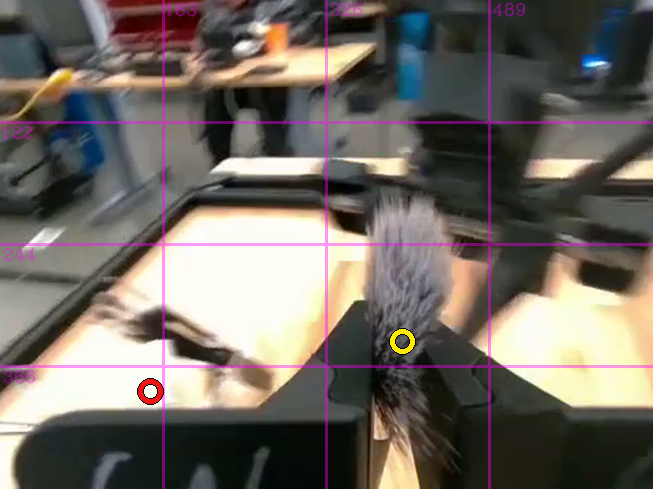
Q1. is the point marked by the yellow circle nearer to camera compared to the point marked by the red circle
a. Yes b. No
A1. a

